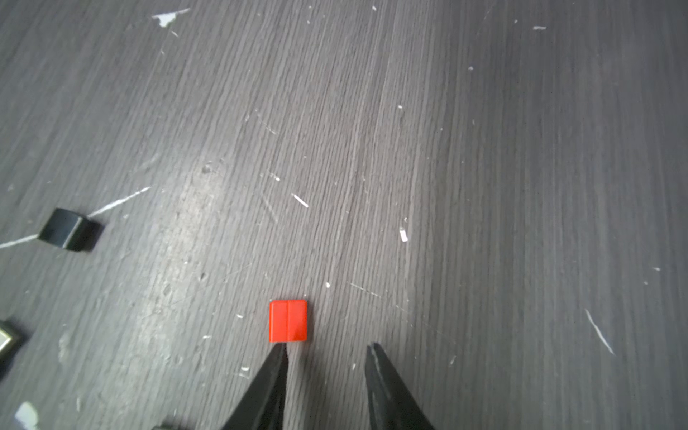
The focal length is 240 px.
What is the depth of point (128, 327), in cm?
10.7
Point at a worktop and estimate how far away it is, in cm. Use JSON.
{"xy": [483, 186], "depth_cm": 13.9}
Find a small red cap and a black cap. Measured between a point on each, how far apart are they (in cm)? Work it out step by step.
Small red cap: pixel (287, 321), depth ≈ 11.0 cm
Black cap: pixel (69, 234), depth ≈ 10.6 cm
Offset in the image plane ≈ 10.3 cm
Depth offset = 11.0 − 10.6 = 0.4 cm
Total distance = √(offset in the image plane² + depth offset²) = √(10.3² + 0.4²) = 10.3 cm
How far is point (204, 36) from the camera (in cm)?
14.0
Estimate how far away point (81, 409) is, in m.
0.100
